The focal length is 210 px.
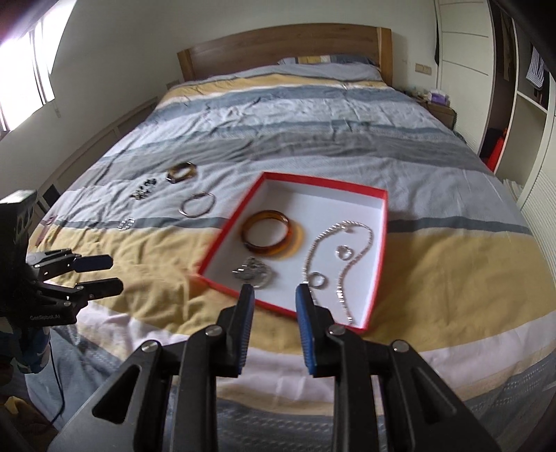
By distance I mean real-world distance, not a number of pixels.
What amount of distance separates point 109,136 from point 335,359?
6.929 feet

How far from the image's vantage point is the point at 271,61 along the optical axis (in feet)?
4.379

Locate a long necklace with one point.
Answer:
(357,258)

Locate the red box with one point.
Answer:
(380, 250)

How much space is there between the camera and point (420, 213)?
0.927ft

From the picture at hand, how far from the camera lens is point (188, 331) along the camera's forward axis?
0.758ft

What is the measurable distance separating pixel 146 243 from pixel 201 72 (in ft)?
6.356

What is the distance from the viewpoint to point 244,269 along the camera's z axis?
0.275 metres

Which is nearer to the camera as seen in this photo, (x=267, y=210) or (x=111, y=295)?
(x=111, y=295)

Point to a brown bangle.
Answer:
(181, 171)

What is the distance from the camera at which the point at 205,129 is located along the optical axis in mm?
678

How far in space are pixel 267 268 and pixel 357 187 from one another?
0.177 m

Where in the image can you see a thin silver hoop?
(197, 205)

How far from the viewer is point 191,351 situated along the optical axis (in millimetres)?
63

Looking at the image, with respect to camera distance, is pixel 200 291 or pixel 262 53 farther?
pixel 262 53

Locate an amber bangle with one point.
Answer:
(266,232)

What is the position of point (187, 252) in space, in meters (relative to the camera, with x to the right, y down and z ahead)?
(-0.135, 0.028, 0.307)

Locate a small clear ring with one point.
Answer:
(125, 223)

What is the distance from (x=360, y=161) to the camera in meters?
0.393

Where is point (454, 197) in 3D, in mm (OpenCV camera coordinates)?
(336, -70, 292)

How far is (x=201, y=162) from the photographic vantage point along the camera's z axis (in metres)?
0.497

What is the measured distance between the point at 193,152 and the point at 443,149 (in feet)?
2.336
